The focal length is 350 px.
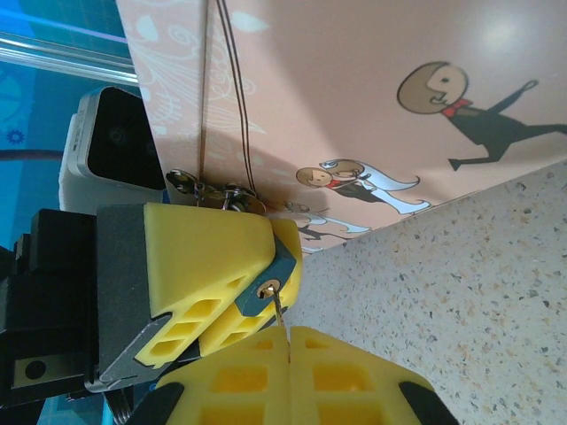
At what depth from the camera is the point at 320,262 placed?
1.011 ft

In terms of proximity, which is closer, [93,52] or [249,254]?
[249,254]

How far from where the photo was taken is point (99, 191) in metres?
0.155

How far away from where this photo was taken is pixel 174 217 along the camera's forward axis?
10.4 centimetres

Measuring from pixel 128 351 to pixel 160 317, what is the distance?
0.019 meters

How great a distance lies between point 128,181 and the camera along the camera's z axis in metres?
0.158

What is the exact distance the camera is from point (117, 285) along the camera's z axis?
4.30 inches

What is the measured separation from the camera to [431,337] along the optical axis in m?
0.177

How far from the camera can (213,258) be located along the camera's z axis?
0.325ft

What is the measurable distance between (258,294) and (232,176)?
1.50 inches

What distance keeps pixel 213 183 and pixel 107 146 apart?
0.064 meters

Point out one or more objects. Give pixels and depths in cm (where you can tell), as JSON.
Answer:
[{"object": "thin metal shackle", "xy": [199, 189], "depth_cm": 11.9}, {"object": "padlock", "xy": [278, 264], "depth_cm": 10.3}, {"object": "brass keyhole", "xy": [266, 287], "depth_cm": 10.8}, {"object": "key", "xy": [278, 312]}]

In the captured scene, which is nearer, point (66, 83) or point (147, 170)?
point (147, 170)

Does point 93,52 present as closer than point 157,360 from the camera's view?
No

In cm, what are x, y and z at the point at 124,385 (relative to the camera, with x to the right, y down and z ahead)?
(-5.5, 5.8, 11.8)

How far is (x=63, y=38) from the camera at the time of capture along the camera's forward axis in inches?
26.79

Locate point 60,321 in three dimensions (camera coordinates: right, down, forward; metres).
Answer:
(-0.079, 0.037, 0.122)

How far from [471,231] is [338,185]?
89mm
